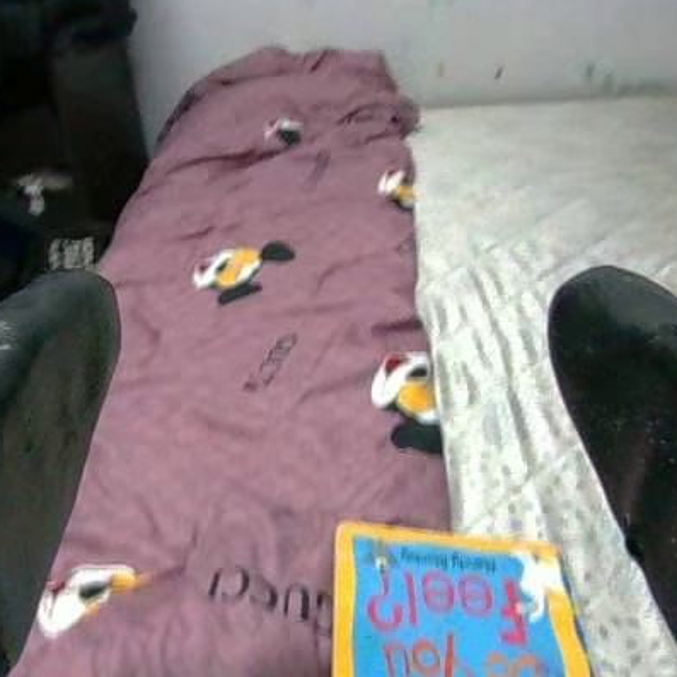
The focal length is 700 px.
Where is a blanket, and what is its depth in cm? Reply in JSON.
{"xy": [256, 302], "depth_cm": 80.1}
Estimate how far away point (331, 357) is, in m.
0.690
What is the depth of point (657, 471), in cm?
7.6
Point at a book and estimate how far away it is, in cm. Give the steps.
Pixel: (454, 606)
Endpoints: (333, 599), (570, 599)
Apparent span = 570 - 333 = 237 px
True span ≈ 15.4 cm
Distance = focal length × true span / apparent span = 700 × 15.4 / 237 = 45.5 cm
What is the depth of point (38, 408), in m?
0.072
